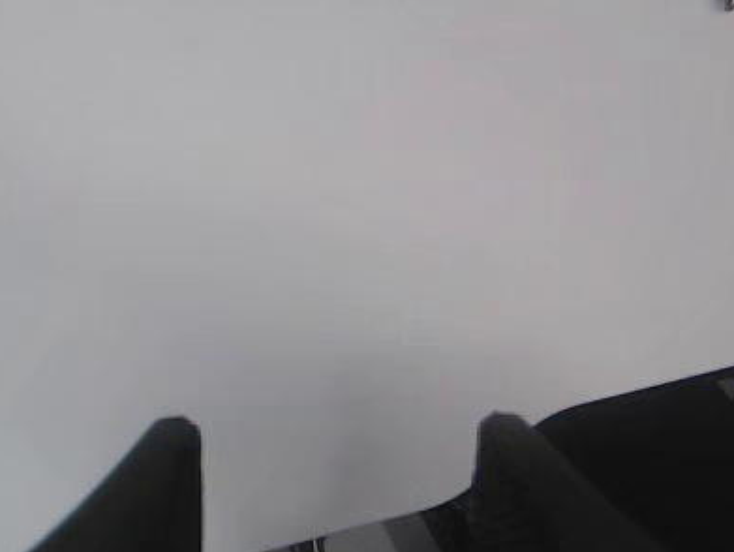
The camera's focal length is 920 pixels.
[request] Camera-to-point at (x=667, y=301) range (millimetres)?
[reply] 362
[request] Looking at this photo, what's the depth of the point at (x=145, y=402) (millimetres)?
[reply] 337
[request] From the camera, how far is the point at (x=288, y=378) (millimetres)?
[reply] 344
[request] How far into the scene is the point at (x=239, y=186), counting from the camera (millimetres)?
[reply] 333
